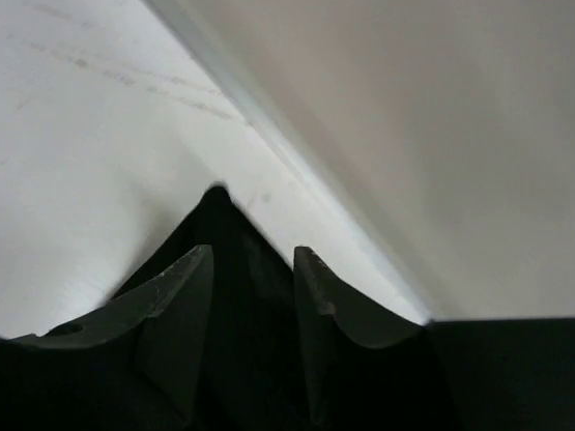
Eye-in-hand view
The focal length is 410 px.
What's the distance from my viewpoint to the surface at [200, 293], in m? Answer in a sentence. -> Along the camera's viewing axis, the surface at [200, 293] is 0.130 m out.
Distance of the surface at [94, 294] relative to the surface at [299, 162], in m? Answer in a sentence. -> From the surface at [299, 162] to the surface at [94, 294] it is 0.238 m.
Estimate how far from the lens the metal edge strip @ [282, 154] is. I need it in m. Answer in a sentence. -> The metal edge strip @ [282, 154] has a depth from the camera of 0.410 m.
